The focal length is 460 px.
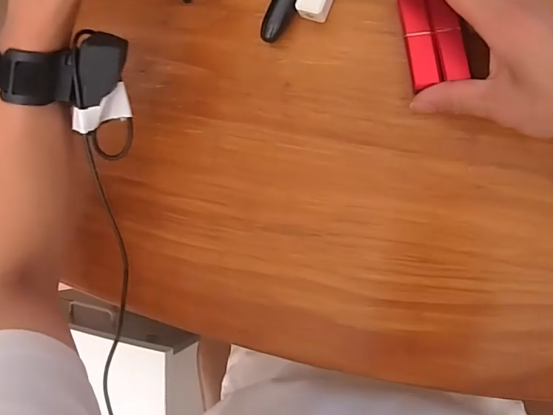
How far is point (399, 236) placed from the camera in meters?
0.31

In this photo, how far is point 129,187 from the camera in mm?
364

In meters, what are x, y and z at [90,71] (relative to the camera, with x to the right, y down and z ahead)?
(-0.120, -0.086, 0.266)

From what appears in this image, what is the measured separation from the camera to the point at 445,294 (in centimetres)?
29.5

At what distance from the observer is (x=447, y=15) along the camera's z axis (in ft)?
0.91

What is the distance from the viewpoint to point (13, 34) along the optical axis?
9.12 inches

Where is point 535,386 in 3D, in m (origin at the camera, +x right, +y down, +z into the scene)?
(0.189, 0.135, 0.275)

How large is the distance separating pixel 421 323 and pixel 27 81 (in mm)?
306

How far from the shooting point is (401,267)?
0.30 metres

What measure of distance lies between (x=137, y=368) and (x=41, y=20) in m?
0.49

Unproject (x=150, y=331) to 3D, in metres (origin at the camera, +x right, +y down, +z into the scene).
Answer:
(-0.191, 0.193, 0.664)

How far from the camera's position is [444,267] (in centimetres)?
29.6

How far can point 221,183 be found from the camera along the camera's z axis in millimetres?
341

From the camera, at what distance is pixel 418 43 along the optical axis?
0.28 m
